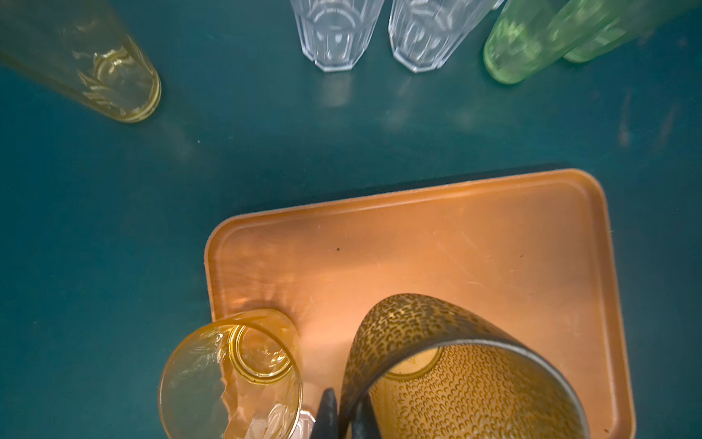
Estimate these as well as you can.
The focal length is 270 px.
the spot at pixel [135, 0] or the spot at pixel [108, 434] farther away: the spot at pixel [135, 0]
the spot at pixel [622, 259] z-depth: 28.2 cm
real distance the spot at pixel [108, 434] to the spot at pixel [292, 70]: 35.0 cm
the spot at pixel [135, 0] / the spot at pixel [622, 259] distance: 52.6 cm
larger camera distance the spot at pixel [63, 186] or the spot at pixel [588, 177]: the spot at pixel [588, 177]
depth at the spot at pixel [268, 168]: 25.1 cm
